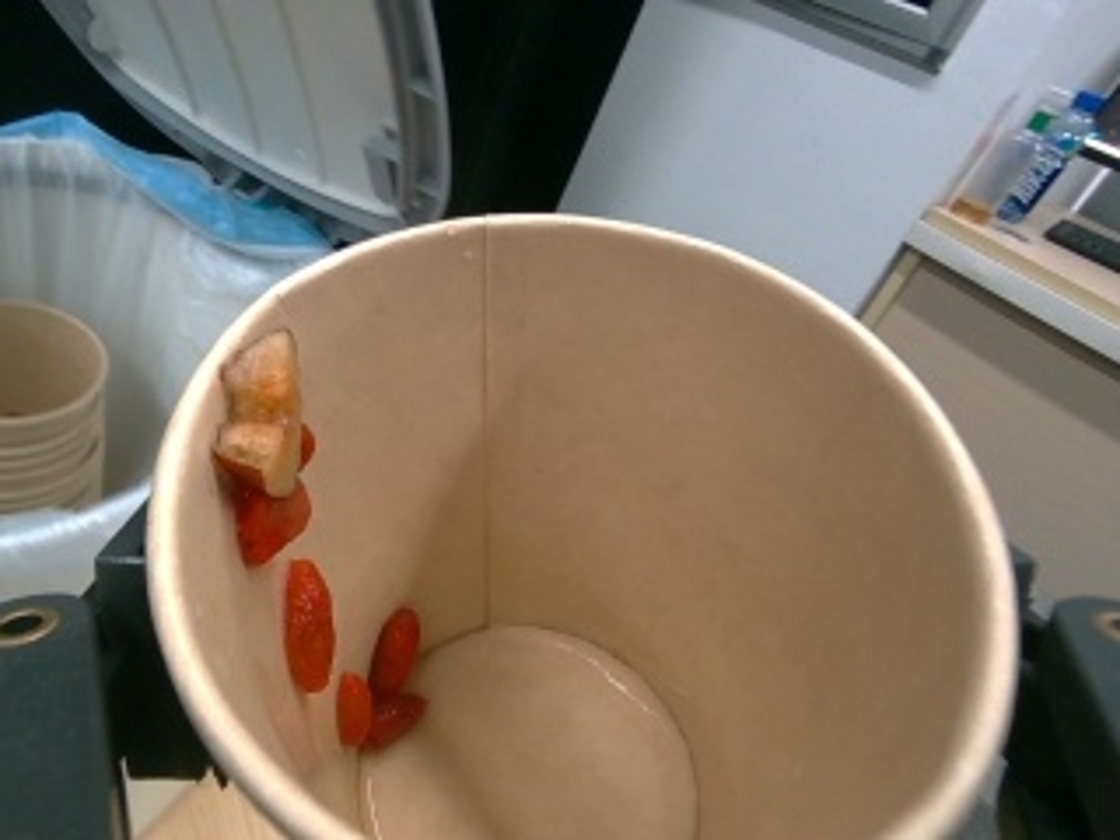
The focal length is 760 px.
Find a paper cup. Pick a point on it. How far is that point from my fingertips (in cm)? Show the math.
Where the fingertips would meet: pixel (512, 478), depth ≈ 11.2 cm
Paper cup: pixel (589, 526), depth ≈ 14.5 cm
Forward = object depth - fingertip depth = 14.5 - 11.2 = 3.3 cm
Right of the fingertips ≈ 1.7 cm
Down from the fingertips ≈ 1.2 cm
Total distance = √(forward² + right² + down²) = √(3.3² + 1.7² + 1.2²) = 3.9 cm
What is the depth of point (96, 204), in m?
0.322
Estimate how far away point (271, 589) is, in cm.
9.3
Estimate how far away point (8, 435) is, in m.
0.278
